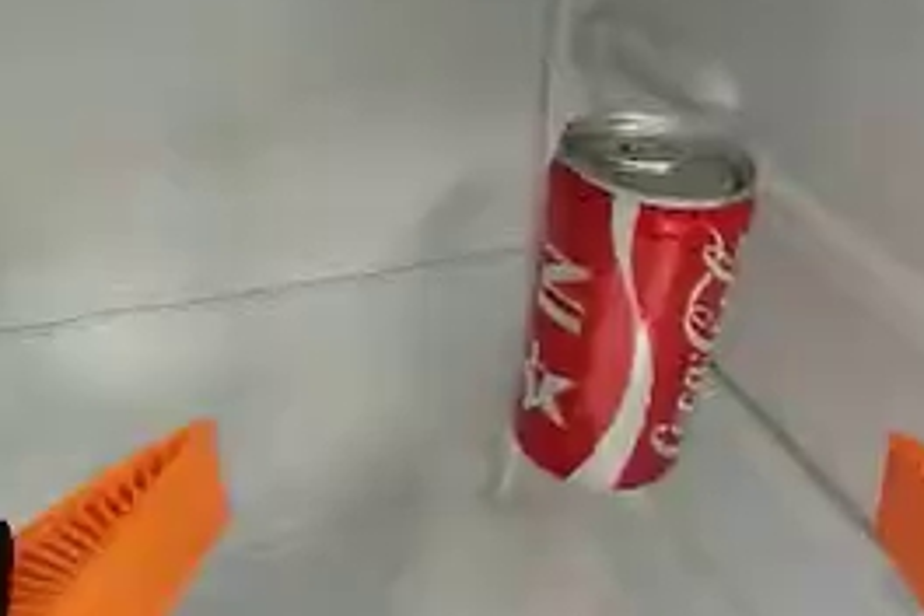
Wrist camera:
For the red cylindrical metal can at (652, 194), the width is 5.1 centimeters.
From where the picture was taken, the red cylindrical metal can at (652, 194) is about 20.5 centimeters away.
